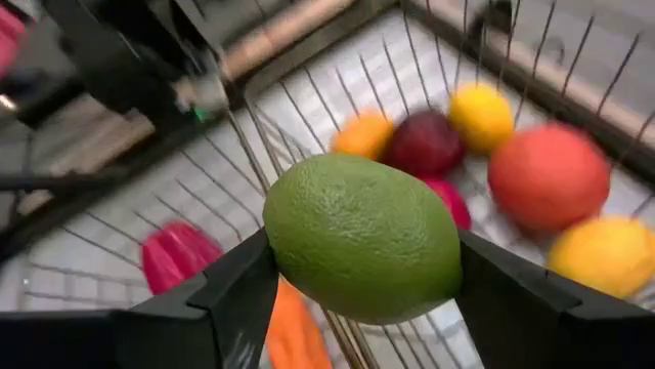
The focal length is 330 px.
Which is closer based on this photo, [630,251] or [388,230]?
[388,230]

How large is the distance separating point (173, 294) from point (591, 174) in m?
0.255

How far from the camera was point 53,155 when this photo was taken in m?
0.618

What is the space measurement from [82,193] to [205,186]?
9.04 inches

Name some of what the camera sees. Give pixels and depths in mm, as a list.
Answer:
- green lime (364, 236): 84 mm

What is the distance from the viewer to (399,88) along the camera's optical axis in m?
0.411

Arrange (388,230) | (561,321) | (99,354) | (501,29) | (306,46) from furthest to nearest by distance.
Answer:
(306,46) > (501,29) > (388,230) > (561,321) > (99,354)

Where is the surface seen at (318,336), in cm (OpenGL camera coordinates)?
(-0.9, -12.0, -26.6)

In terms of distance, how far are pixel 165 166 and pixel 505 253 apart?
1.707 feet

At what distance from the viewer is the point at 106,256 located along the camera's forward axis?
1.474 ft

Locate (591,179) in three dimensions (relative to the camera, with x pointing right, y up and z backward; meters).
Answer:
(0.172, 0.005, -0.216)

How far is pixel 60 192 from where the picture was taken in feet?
1.566

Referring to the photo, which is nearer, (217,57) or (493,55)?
(493,55)

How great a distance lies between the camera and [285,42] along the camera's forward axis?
21.78 inches

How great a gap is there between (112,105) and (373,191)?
43.7 cm

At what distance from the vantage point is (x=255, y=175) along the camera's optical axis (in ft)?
1.393

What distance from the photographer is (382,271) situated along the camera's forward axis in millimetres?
83

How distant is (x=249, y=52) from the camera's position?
580 mm
